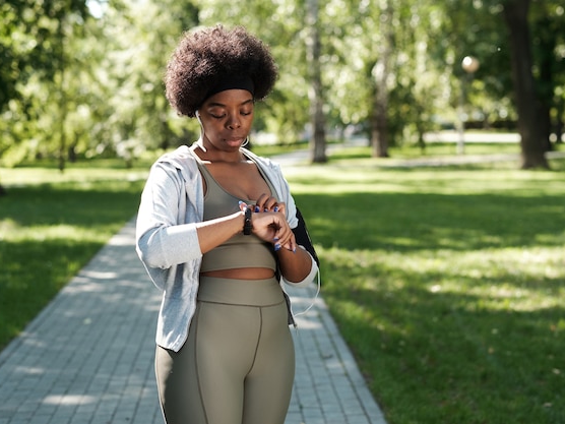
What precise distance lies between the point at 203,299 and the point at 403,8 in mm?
35711

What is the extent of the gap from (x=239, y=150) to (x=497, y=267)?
8.85 metres

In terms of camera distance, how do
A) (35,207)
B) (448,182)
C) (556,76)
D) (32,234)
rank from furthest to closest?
1. (556,76)
2. (448,182)
3. (35,207)
4. (32,234)

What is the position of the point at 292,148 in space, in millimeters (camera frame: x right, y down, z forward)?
(633, -4132, 62560)

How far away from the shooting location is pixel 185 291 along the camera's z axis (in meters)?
2.91

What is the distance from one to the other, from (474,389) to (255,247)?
383 centimetres

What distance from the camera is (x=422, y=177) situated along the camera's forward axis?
30.1m

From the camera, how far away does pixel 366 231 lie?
15851mm

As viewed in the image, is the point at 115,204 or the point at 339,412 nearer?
the point at 339,412

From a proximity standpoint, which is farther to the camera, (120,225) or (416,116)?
(416,116)

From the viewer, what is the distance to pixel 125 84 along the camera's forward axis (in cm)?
3397

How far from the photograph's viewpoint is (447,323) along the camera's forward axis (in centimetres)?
846

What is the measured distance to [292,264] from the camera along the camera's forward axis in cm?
305

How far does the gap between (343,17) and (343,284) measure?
90.3ft

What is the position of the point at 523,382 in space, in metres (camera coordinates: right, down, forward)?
(1.67, 1.18, 6.58)

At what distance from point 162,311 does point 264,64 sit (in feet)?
2.87

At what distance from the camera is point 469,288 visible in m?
10.2

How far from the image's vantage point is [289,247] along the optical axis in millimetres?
2951

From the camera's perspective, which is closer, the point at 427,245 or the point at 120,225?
the point at 427,245

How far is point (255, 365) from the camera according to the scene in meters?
2.96

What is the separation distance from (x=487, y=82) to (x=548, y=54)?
3.11m

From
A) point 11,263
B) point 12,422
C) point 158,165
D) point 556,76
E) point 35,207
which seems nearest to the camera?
point 158,165

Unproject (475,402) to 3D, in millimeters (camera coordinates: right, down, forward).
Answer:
(1236, 1220, 6117)
